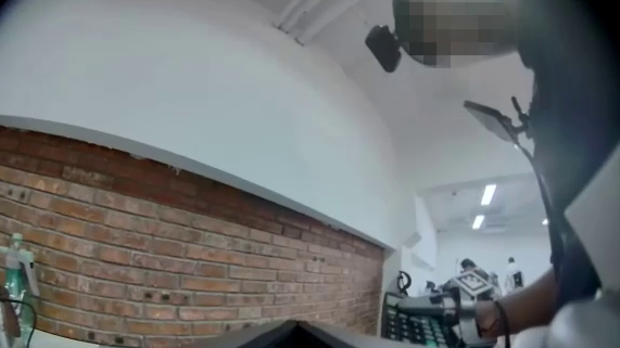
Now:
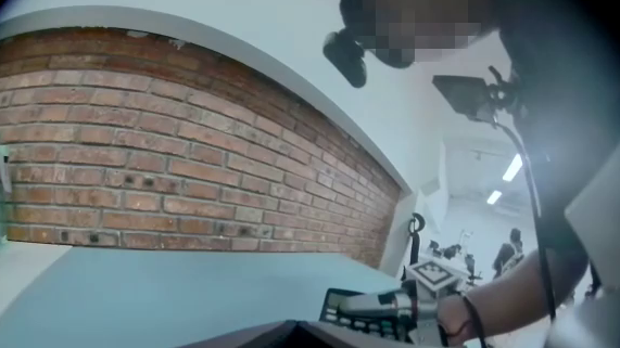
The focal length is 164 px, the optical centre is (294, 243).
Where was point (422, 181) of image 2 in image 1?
[403, 239]
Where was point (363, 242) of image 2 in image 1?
[356, 308]
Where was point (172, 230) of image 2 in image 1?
[187, 333]
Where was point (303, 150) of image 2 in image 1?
[291, 248]
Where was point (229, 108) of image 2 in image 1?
[227, 228]
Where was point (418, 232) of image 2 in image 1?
[407, 288]
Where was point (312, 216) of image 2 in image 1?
[304, 300]
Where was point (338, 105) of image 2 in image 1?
[315, 209]
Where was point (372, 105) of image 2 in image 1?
[345, 194]
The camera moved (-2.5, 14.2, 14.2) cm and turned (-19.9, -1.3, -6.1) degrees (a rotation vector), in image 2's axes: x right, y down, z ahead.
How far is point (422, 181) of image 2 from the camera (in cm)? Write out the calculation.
Same point in image 1: (403, 239)
Lens distortion: too large to triangulate
Estimated depth ≈ 129.2 cm
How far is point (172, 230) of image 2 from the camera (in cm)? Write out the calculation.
Same point in image 1: (187, 333)
Lens distortion: too large to triangulate
Estimated depth ≈ 44.7 cm
